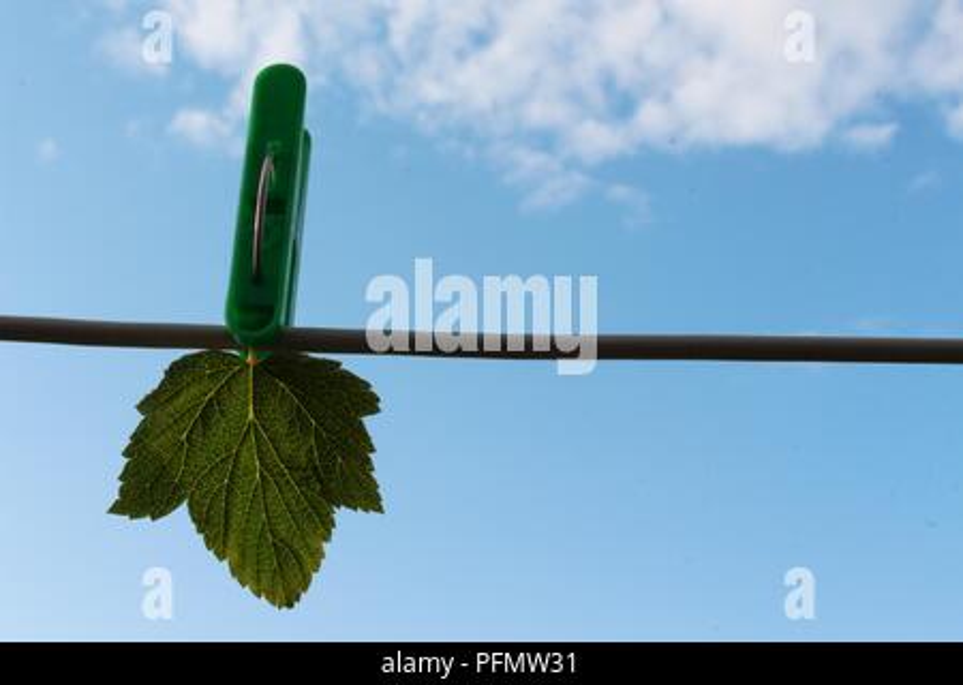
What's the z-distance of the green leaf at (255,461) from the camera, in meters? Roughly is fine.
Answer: 0.45 meters.
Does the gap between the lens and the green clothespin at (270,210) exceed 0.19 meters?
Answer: Yes.
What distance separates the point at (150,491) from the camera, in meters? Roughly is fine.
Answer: 0.45 meters.
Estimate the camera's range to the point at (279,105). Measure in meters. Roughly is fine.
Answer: 0.42 meters.
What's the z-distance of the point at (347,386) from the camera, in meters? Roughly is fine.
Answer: 0.45 meters.
